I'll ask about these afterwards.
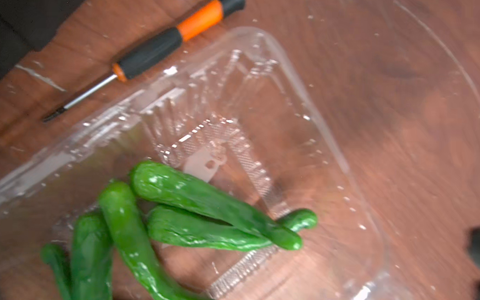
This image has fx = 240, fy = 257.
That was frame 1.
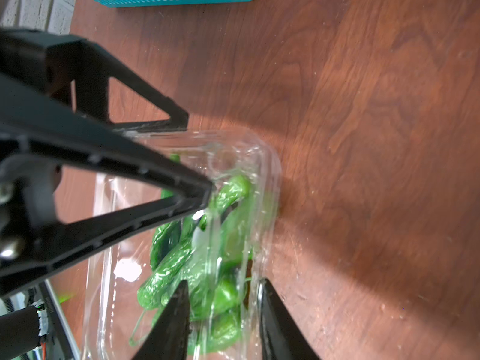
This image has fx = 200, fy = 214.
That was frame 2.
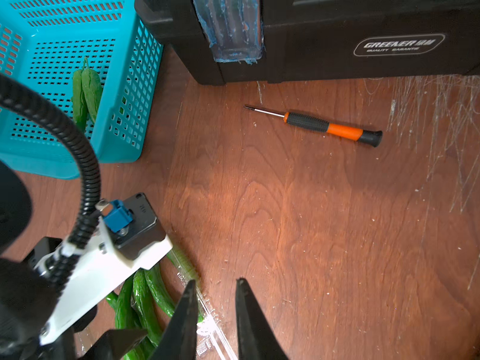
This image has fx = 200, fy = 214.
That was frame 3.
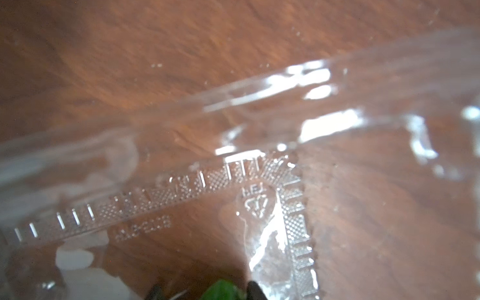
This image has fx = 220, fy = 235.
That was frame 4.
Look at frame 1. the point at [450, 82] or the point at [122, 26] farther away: the point at [450, 82]
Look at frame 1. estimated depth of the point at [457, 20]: 22.8 cm
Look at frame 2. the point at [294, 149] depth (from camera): 14.2 cm
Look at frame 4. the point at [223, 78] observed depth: 8.5 cm
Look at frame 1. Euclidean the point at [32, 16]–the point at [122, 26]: 4.8 cm
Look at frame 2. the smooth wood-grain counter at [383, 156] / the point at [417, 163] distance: 1.5 cm
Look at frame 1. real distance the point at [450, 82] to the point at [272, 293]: 21.4 cm
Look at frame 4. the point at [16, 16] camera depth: 6.7 cm
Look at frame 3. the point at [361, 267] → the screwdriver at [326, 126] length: 13.7 cm
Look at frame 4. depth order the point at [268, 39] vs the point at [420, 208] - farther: the point at [420, 208]
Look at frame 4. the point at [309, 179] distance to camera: 9.8 cm
